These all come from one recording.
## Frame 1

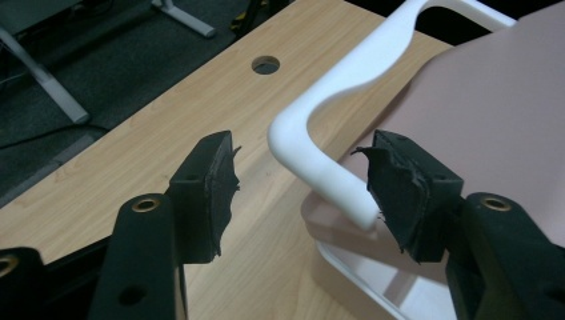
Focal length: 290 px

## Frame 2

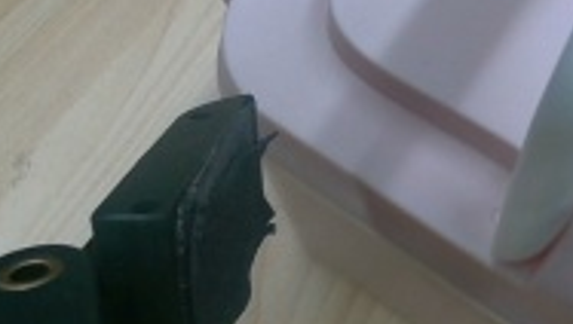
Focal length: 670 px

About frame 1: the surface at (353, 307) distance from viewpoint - 27.4 centimetres
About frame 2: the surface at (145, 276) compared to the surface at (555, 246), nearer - the surface at (145, 276)
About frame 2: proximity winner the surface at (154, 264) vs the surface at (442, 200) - the surface at (154, 264)
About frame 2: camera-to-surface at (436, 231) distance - 13.2 centimetres
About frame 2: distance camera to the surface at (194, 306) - 8.0 centimetres
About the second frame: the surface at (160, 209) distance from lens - 7.9 centimetres
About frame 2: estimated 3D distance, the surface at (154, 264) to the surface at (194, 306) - 0.7 centimetres
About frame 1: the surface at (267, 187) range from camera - 37.7 centimetres
